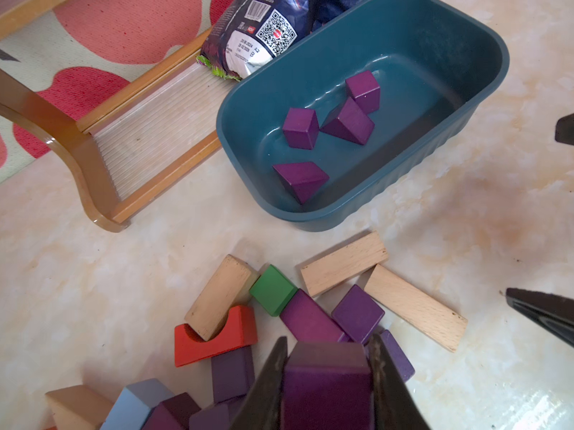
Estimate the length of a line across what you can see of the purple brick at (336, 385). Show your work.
True size ≈ 2.7 cm
Edges: (282, 385), (371, 385)
Size in pixels = 371 - 282 = 89 px
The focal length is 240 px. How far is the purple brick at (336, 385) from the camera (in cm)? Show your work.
Depth = focal length * true size / size in pixels = 240 * 2.7 / 89 = 7.3 cm
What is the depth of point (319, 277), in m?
0.205
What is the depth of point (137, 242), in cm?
26.7
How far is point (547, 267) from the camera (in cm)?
19.4
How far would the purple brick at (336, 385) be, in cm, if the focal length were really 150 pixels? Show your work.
Depth = focal length * true size / size in pixels = 150 * 2.7 / 89 = 4.6 cm
